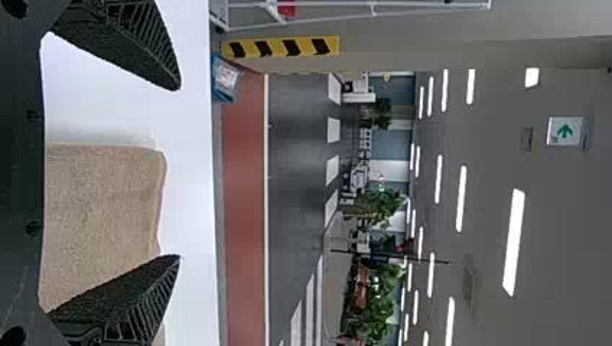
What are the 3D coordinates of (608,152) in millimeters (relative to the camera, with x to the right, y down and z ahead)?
(2191, -142, 2247)

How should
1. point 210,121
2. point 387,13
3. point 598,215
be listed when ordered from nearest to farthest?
point 210,121 < point 387,13 < point 598,215

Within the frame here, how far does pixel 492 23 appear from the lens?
1.70 metres

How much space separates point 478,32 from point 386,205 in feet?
25.43

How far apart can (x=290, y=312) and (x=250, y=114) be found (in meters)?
3.04

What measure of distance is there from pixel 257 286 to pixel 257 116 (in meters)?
1.74

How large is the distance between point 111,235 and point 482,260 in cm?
540.7

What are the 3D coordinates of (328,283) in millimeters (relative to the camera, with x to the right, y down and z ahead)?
(528, 2657, 7419)

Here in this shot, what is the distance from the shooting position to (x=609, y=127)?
7.371 feet

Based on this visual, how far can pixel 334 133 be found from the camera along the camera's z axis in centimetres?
753.8

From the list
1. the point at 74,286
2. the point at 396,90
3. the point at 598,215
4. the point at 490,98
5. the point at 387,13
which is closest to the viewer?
the point at 74,286

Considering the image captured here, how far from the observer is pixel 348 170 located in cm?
1072.3

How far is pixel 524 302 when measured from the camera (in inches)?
132.18

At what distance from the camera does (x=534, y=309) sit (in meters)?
3.15

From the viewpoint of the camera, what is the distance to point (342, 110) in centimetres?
895.3

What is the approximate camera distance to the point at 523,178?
3532 millimetres

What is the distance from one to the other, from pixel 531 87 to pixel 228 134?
130.35 inches

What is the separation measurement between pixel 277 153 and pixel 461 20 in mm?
2345

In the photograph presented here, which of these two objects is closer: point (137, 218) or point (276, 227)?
point (137, 218)

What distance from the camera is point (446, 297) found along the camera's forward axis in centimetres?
673.1

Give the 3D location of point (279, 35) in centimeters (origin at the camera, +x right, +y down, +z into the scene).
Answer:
(-17.1, -86.8, 198.1)

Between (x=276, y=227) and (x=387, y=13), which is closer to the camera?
(x=387, y=13)
